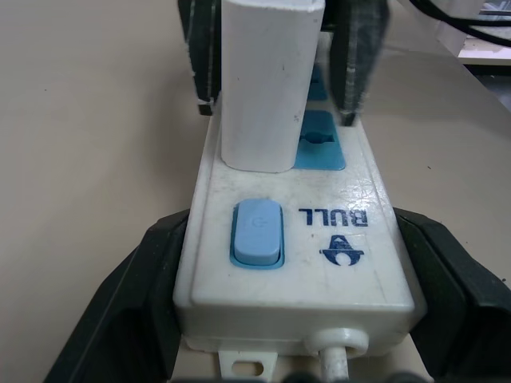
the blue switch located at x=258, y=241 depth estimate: 7.6 centimetres
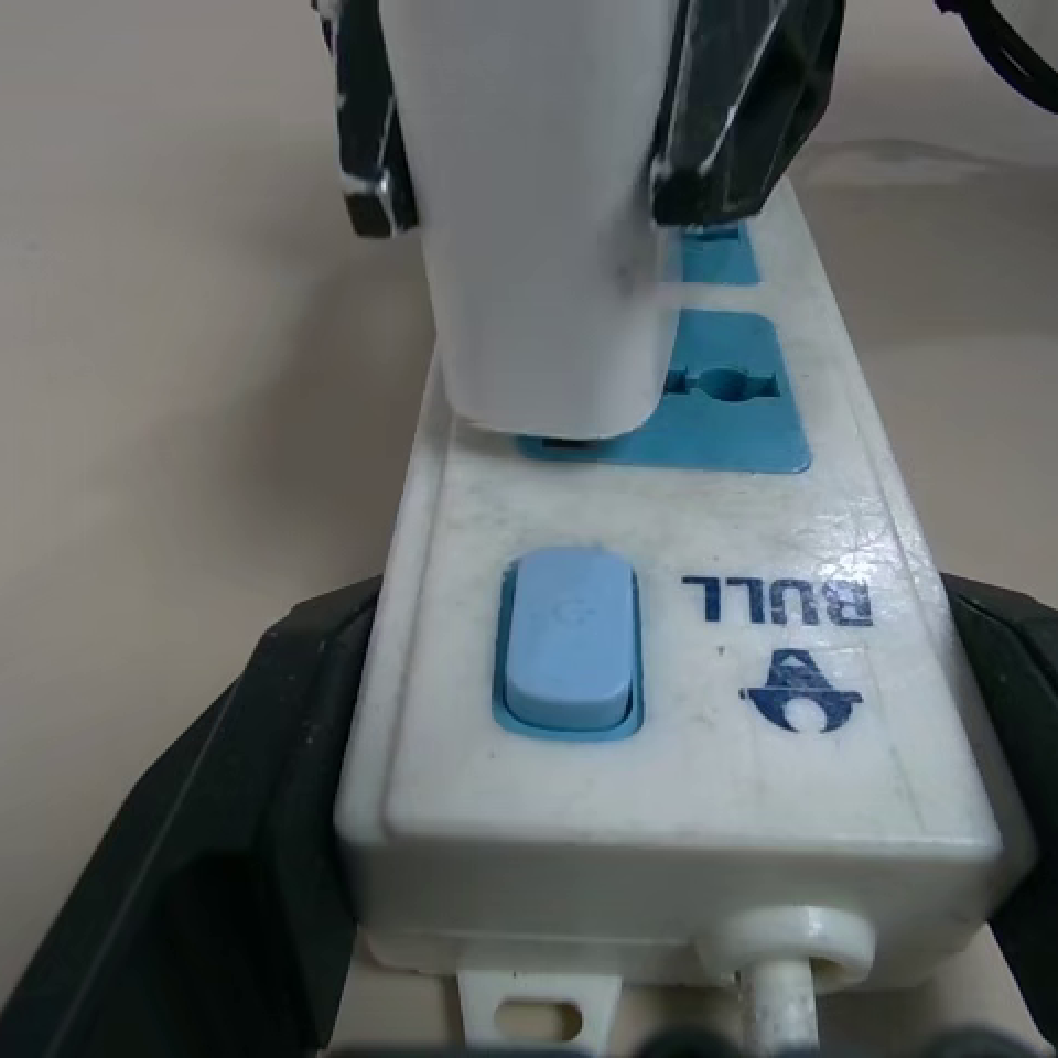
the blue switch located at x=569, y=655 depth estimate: 7.7 centimetres
